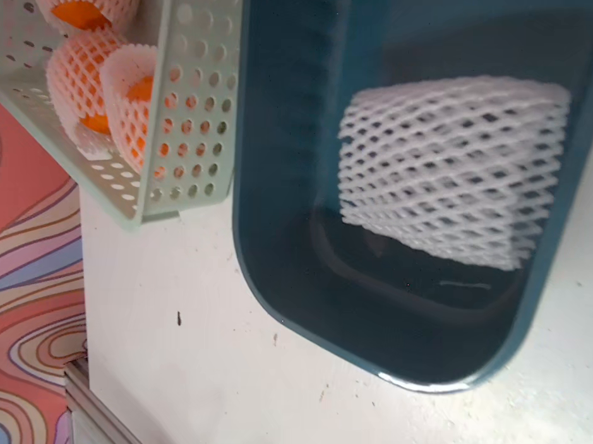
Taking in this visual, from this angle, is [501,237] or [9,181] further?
[9,181]

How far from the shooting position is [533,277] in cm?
14.5

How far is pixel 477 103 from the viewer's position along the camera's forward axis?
181 millimetres

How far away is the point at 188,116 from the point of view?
28.8 cm

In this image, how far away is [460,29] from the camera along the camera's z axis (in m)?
0.222

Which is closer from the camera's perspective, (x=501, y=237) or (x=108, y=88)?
(x=501, y=237)

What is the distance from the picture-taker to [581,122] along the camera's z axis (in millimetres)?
133

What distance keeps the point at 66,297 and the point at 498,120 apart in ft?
2.055

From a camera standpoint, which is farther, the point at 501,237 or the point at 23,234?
the point at 23,234

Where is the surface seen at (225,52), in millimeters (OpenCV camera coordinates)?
(-44, -98, 288)

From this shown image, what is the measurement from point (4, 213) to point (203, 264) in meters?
0.317

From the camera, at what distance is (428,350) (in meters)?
0.198

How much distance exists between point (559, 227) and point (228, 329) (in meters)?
0.294

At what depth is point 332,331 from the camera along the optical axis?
219mm

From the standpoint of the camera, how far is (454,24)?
0.224 metres

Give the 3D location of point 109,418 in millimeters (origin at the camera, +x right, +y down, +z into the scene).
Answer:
(-255, 253, 568)

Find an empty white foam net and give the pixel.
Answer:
[451, 169]

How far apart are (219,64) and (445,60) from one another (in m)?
0.140
